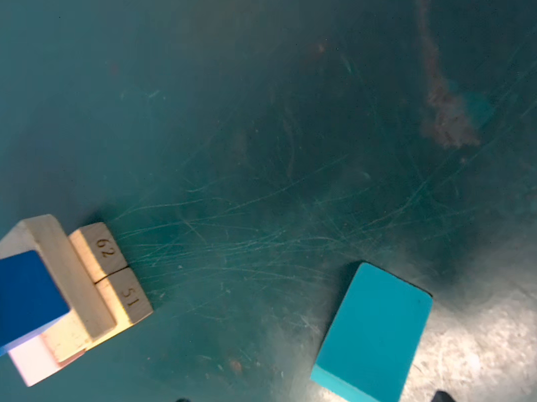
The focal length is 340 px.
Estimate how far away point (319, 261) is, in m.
0.137
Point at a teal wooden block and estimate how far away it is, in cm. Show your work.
Pixel: (364, 362)
Opposite edges: (333, 321), (412, 358)
Size in the image = √((412 - 333)² + (358 - 321)²) = 87 px
Physical size ≈ 2.9 cm
Distance from the camera = focal length × physical size / size in the image = 340 × 2.9 / 87 = 11.3 cm
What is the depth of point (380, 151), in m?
0.121
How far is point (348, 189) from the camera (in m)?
0.127
